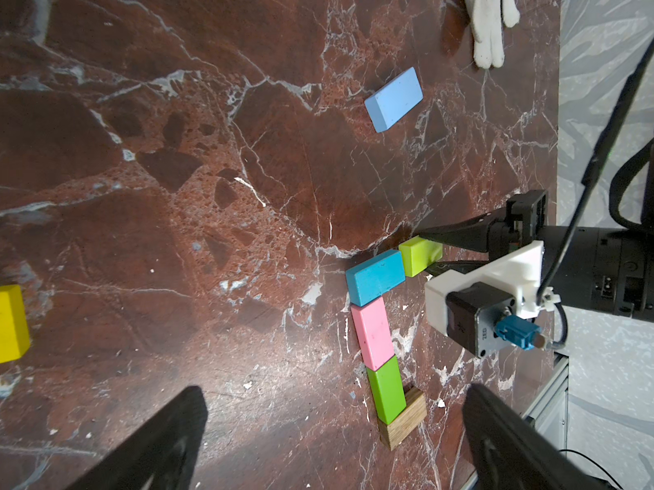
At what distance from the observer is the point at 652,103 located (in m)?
0.461

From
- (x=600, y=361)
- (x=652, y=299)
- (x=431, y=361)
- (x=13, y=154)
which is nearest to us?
(x=13, y=154)

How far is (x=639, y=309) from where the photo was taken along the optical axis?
167 millimetres

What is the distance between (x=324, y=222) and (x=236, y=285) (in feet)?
0.275

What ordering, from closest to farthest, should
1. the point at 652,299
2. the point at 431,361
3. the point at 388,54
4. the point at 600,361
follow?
the point at 652,299 → the point at 388,54 → the point at 431,361 → the point at 600,361

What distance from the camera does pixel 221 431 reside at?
19.6 cm

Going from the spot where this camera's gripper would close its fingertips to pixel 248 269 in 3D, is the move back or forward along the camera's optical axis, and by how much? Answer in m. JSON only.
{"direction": "forward", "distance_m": 0.103}

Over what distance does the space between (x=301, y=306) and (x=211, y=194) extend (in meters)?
0.103

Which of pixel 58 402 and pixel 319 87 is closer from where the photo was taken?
pixel 58 402

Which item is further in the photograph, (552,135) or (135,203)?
(552,135)

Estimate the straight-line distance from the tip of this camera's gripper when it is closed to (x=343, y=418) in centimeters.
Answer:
19.3

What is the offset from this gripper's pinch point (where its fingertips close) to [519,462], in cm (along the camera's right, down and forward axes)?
(4.4, 0.0, -3.0)

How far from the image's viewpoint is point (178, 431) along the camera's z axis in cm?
8.2

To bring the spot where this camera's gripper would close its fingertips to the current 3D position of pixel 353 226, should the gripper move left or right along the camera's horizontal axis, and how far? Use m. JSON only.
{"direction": "right", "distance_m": 0.021}

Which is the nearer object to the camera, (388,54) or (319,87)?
(319,87)

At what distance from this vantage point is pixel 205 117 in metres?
0.176

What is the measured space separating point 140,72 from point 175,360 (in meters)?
0.160

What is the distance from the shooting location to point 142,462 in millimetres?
68

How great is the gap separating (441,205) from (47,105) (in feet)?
1.066

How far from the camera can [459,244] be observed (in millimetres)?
238

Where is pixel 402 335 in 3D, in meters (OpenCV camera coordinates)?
(0.082, 0.091, 0.297)

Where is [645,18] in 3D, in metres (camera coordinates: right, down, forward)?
(0.545, -0.363, 0.450)

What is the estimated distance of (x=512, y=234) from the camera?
20.3 cm

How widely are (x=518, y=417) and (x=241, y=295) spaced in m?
0.167

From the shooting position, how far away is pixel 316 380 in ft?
0.780

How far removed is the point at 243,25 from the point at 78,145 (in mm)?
121

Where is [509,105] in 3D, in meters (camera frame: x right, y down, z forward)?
(0.266, -0.191, 0.391)
